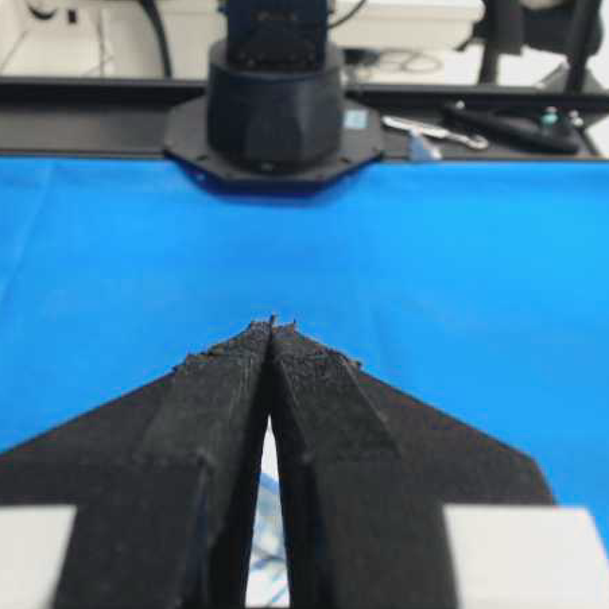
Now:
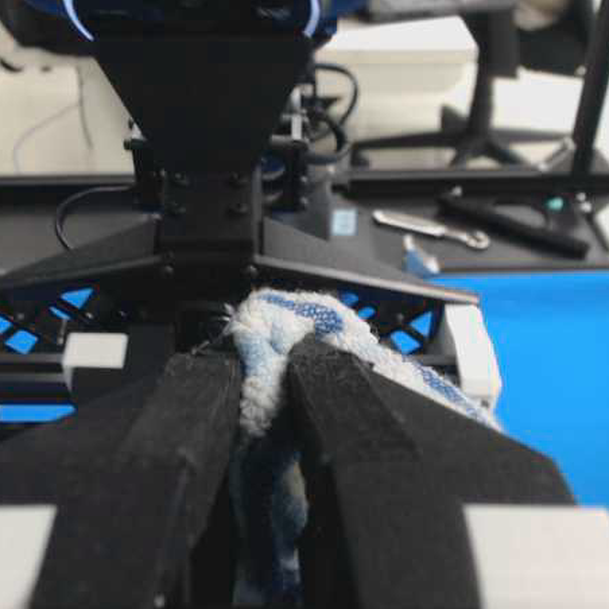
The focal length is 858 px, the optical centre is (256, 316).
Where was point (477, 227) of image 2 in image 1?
[477, 132]
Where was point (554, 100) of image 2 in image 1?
hidden
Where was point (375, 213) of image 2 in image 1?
[385, 118]
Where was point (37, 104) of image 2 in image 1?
[55, 75]
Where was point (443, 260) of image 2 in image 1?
[445, 155]
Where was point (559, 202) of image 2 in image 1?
[554, 117]
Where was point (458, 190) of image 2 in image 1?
[461, 104]
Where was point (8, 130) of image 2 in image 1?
hidden
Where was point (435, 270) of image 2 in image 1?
[437, 157]
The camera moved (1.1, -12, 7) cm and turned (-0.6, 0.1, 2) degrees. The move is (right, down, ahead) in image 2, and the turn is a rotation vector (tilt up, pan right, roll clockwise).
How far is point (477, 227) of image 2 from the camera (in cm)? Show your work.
Same point in image 1: (477, 132)
Lens distortion: small
Corrected for the turn = (477, 132) rotated by (0.6, -0.1, -2) degrees = (469, 115)
Parallax in y = 115 - 227 = -112 px
Pixels from centre = 115 - 316 = -201 px
Depth = (focal length * move down - pixels from centre * move ahead) / parallax = (858 * (-12) - (-201) * 7) / (-112) = (-10296 - (-1407)) / (-112) = -8889 / (-112) = 79.4 cm
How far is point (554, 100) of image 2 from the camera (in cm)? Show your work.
Same point in image 1: hidden, so can't triangulate
Depth ≈ 257.5 cm
